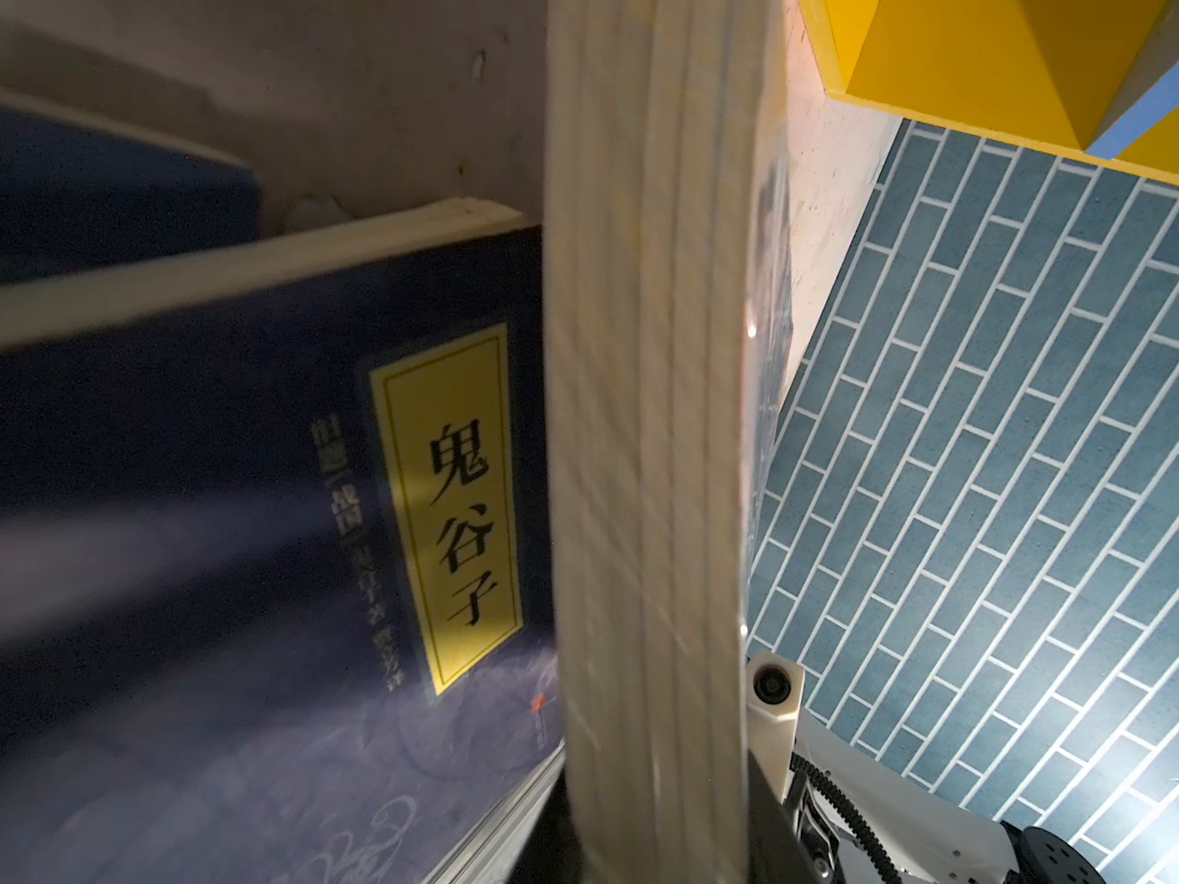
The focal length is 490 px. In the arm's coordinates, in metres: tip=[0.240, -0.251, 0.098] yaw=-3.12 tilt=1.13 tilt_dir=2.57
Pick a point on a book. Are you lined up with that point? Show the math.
Book: at (264, 695)
Going straight down, the gripper lands at: (409, 607)
Offset right in the picture ≈ -0.024 m
Offset up in the picture ≈ 0.015 m (as if seen from straight overhead; perspective puts the point's pixel below the landing spot)
Picture right, in the arm's axes = (cos(yaw), sin(yaw)) = (cos(-3.12), sin(-3.12)) = (-1.000, -0.022)
Picture up, in the arm's axes = (-sin(yaw), cos(yaw)) = (0.022, -1.000)
Move = offset right · picture right + offset up · picture up = -0.024 · (-1.000, -0.022) + 0.015 · (0.022, -1.000) = (0.024, -0.014) m
New position = tip + move = (0.240, -0.251) + (0.024, -0.014) = (0.264, -0.265) m
Distance to move = √(0.024² + (-0.014)²) = 0.028 m
Lined up (within 0.02 m)? 0.028 ≥ 0.02, so no
